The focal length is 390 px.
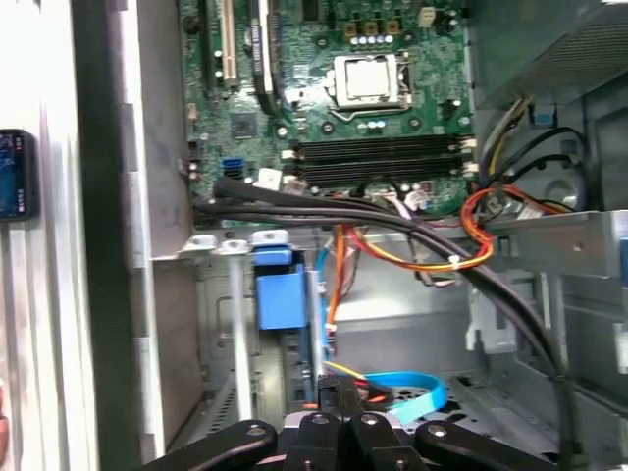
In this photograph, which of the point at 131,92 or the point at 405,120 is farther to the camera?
the point at 405,120

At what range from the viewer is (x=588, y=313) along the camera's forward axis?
10.77 inches

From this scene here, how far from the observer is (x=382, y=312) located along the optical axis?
34.9 cm

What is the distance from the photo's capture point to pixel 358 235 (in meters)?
0.274

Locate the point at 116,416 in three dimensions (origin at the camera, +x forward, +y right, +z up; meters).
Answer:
(0.170, -0.088, -0.078)

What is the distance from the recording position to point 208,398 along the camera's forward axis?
319 mm

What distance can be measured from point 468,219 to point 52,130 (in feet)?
1.208

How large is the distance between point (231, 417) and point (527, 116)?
0.351m

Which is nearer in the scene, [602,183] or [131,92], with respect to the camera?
[131,92]

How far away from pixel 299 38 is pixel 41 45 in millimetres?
233

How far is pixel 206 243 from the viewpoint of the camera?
7.39 inches

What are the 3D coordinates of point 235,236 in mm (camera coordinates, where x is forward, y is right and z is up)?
(342, -69, 3)

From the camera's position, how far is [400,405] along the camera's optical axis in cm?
16.3

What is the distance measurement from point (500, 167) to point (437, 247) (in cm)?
11.6

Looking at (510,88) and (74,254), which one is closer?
(510,88)

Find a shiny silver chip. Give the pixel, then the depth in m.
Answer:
(368,78), 0.332 m

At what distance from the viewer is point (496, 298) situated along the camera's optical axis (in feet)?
0.800

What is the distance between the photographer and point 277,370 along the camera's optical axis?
19.4 centimetres
